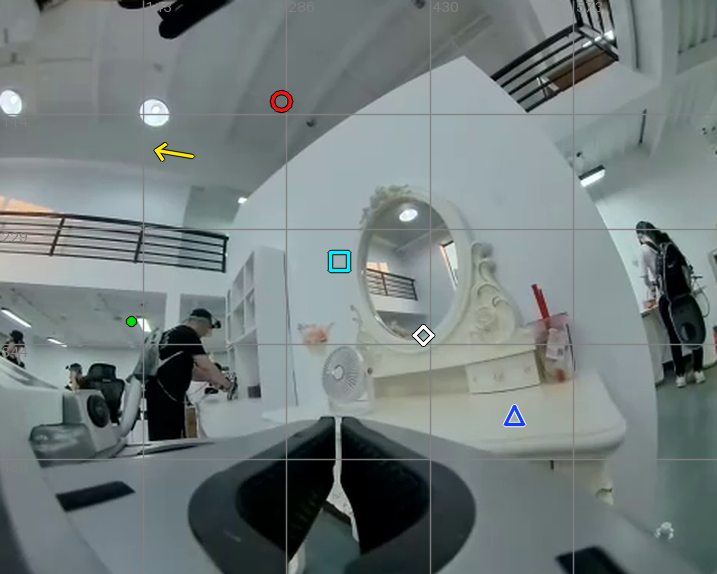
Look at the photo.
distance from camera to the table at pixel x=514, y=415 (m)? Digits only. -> 0.30
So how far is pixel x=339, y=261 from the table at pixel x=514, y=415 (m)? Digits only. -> 1.02
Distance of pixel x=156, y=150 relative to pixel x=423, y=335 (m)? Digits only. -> 5.15
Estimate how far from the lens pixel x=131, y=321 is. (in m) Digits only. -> 3.04
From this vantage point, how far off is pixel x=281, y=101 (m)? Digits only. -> 3.23
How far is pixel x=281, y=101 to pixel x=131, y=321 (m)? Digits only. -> 4.74
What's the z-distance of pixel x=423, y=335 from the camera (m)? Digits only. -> 0.82
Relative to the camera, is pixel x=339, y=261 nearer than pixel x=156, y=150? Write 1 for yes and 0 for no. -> 1
